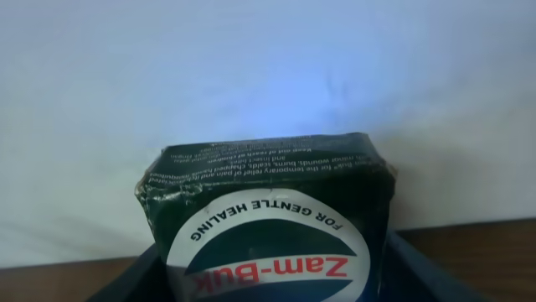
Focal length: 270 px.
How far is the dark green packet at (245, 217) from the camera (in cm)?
6.5
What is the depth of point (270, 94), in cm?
17.1
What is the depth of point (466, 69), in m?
0.147
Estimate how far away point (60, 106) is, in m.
0.194
